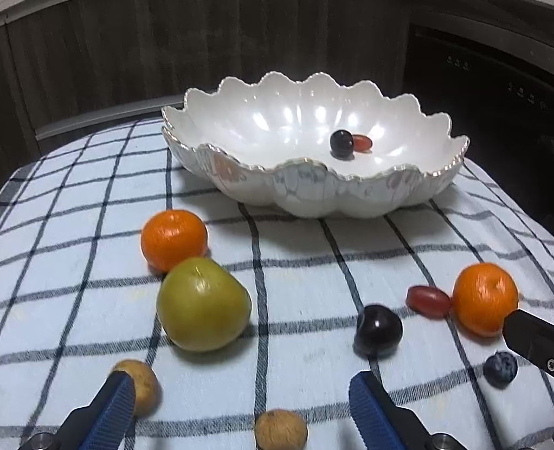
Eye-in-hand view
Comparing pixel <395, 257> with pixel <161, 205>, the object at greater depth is pixel <161, 205>.
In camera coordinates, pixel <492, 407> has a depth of 5.4 inches.
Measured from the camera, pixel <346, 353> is 6.6 inches away.
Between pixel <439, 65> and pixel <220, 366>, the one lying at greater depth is pixel <439, 65>.
